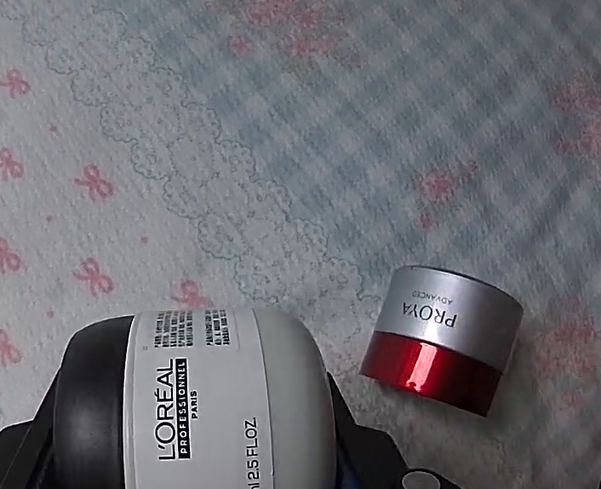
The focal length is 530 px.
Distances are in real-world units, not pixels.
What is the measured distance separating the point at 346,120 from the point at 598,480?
0.212 m

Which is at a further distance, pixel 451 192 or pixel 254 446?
pixel 451 192

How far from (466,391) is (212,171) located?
0.124 m

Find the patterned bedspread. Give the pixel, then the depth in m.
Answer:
(111, 71), 0.201 m

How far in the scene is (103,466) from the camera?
6.9 centimetres

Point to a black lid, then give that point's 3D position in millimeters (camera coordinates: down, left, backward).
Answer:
(94,445), at (30, 30, -70)

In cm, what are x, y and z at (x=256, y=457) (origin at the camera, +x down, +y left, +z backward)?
(3.1, 0.6, -7.2)

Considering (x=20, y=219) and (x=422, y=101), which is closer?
(x=20, y=219)

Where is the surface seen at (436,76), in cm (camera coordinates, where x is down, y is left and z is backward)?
(-7.3, -6.2, -21.9)

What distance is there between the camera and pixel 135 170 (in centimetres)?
19.8

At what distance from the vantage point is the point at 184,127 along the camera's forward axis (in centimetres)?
20.2

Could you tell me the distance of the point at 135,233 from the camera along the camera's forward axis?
0.638 ft

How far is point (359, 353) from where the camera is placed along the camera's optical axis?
0.666 ft

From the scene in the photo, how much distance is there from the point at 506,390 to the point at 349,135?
127 millimetres

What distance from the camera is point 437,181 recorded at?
213mm

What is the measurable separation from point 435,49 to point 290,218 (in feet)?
0.338

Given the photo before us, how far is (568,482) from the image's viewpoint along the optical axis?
0.209 m

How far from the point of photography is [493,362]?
0.163 m
